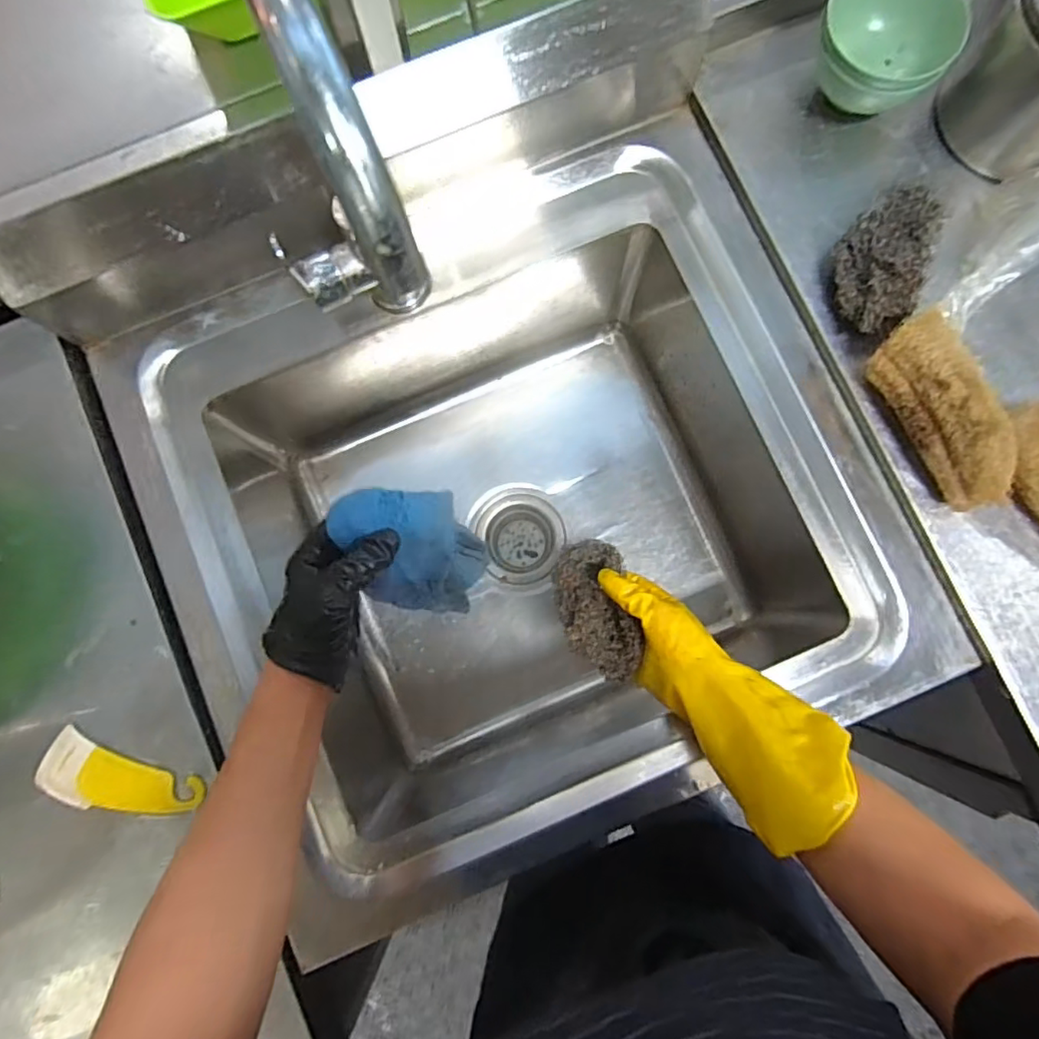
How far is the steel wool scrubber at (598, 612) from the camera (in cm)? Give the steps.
Opposite edges: (579, 541), (620, 684)
Actual size ≈ 13.1 cm
Size in pixels = √((620 − 579)² + (684 − 541)²) = 149 px
Focal length ≈ 600 px
Depth = focal length × actual size ÷ size in pixels = 600 × 13.1 ÷ 149 = 52.8 cm
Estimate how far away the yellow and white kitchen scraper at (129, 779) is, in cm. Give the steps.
Opposite edges: (48, 749), (196, 808)
Actual size ≈ 12.5 cm
Size in pixels = √((196 − 48)² + (808 − 749)²) = 159 px
Depth = focal length × actual size ÷ size in pixels = 600 × 12.5 ÷ 159 = 47.2 cm
